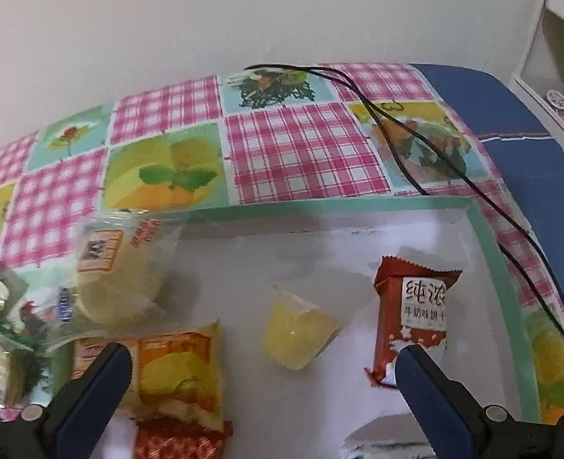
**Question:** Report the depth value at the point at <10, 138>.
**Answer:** ~12.5 inches.

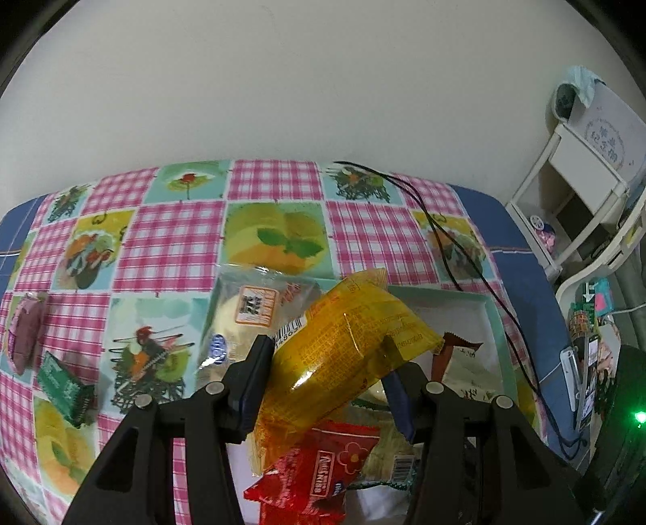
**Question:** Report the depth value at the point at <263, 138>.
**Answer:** ~12.4 inches.

